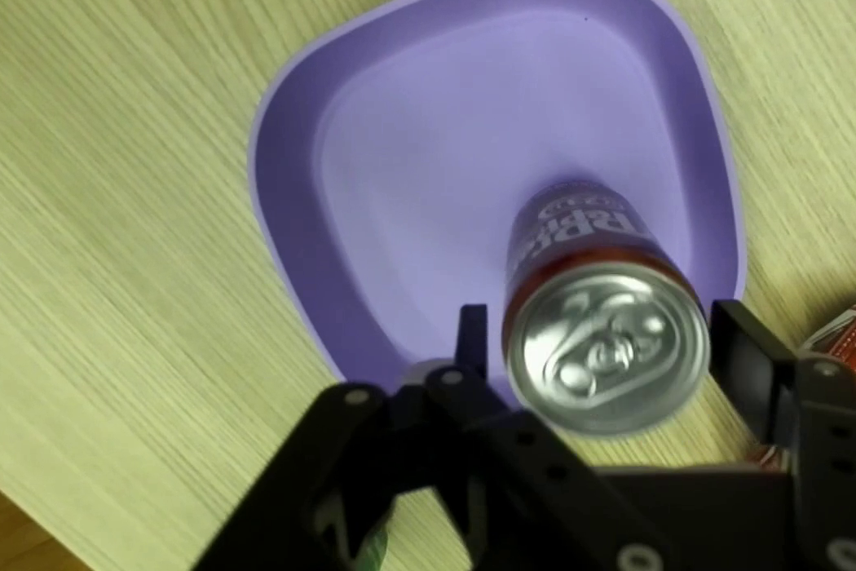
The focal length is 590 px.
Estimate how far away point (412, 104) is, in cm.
24.9
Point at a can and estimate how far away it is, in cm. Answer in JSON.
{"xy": [603, 331], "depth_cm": 14.9}
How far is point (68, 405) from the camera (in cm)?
31.9
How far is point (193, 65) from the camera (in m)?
0.253
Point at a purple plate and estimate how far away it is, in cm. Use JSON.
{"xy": [495, 88], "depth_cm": 24.5}
